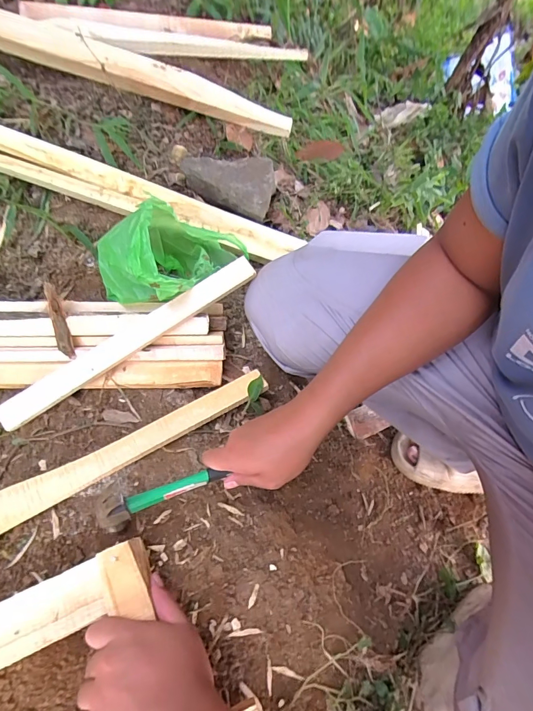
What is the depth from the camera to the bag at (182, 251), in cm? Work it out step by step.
Opposite edges: (110, 301), (231, 235)
True size across the line of sight ~ 21.4 cm
Size in pixels = sqrt((231 - 110)**2 + (301 - 235)**2) = 138 px
Focal length ~ 380 px
Distance = focal length * true size / size in pixels = 380 * 21.4 / 138 = 58.9 cm
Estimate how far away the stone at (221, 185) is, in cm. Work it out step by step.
Opposite edges: (187, 186), (276, 186)
True size across the line of sight ~ 17.2 cm
Size in pixels = 276 - 187 = 89 px
Distance = focal length * true size / size in pixels = 380 * 17.2 / 89 = 73.4 cm
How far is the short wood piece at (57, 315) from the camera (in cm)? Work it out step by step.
Opposite edges: (48, 282), (69, 358)
True size across the line of sight ~ 11.5 cm
Size in pixels = sqrt((69 - 48)**2 + (358 - 282)**2) = 79 px
Distance = focal length * true size / size in pixels = 380 * 11.5 / 79 = 55.3 cm
